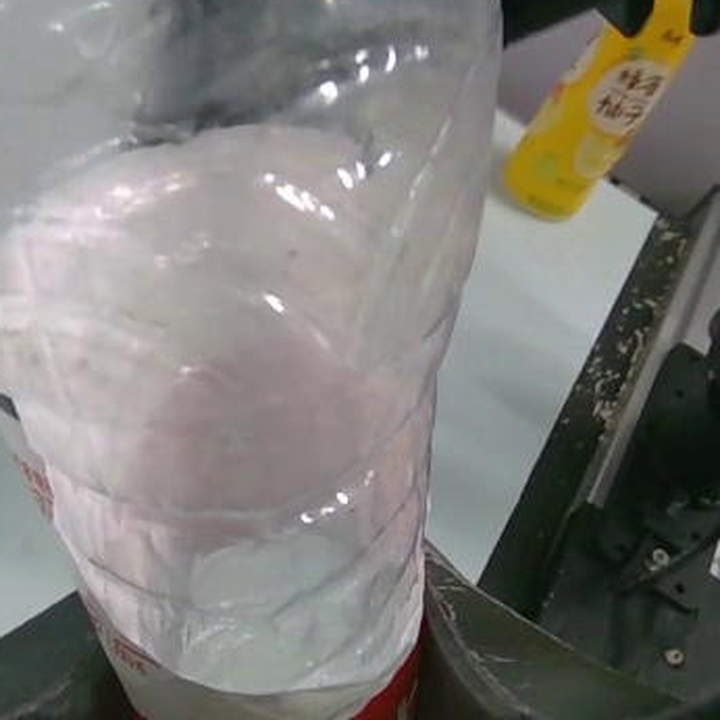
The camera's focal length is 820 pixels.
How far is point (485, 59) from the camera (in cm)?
7.9
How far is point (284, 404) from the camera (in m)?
0.072
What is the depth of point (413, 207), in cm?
7.5
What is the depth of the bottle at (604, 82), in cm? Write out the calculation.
True span ≈ 6.0 cm
Endpoints: (577, 62), (648, 115)
Span in the image = sqrt((648 - 577)^2 + (115 - 62)^2) = 89 px
Distance = focal length * true span / span in the image = 820 * 6.0 / 89 = 55.3 cm
